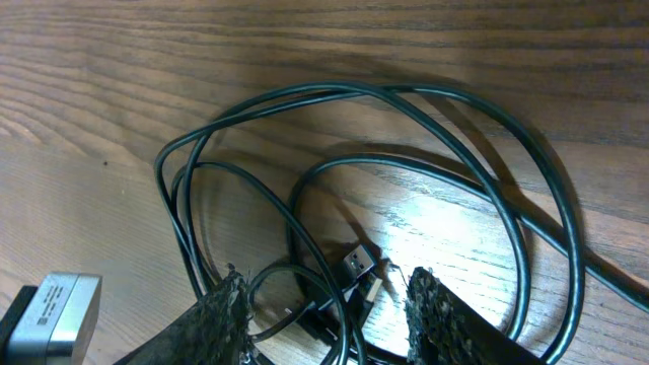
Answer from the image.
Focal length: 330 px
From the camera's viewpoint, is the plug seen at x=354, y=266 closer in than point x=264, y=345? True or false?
true

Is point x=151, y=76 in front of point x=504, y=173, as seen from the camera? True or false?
false

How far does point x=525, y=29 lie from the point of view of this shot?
11.8 centimetres

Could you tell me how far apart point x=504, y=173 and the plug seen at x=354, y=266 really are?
8.1 centimetres

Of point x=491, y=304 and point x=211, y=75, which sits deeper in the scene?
point x=211, y=75

